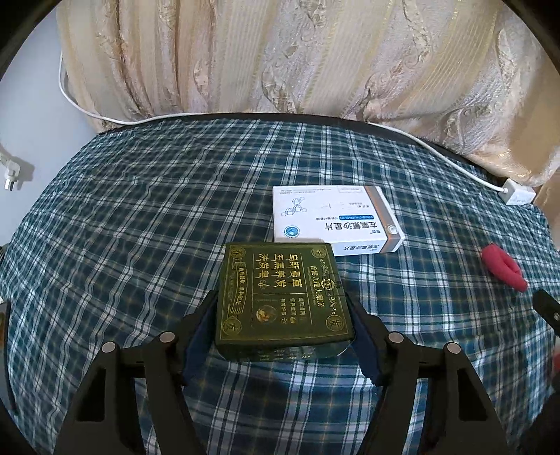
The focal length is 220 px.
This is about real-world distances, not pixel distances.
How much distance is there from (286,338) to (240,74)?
0.380 metres

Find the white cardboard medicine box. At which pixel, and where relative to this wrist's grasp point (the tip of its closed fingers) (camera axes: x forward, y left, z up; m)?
(333, 217), offset (0.029, -0.040, 0.050)

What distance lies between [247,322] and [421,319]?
0.129 m

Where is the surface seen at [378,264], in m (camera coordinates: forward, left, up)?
(0.158, -0.078, -0.022)

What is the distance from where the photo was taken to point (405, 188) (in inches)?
8.70

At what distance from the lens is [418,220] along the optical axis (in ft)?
0.624

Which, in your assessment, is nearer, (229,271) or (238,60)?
(229,271)

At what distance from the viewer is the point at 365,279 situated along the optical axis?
150 millimetres

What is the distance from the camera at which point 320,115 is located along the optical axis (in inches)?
13.19

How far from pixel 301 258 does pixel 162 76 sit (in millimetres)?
412

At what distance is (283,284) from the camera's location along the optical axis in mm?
108

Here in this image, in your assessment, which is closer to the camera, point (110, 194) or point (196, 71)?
point (110, 194)

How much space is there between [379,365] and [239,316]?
0.206ft

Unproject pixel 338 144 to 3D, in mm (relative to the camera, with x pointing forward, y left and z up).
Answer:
(271, -80, 128)

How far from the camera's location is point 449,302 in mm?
134

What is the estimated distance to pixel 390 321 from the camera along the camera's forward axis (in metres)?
0.129

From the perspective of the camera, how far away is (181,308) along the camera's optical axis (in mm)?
132

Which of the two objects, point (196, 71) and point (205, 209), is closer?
point (205, 209)
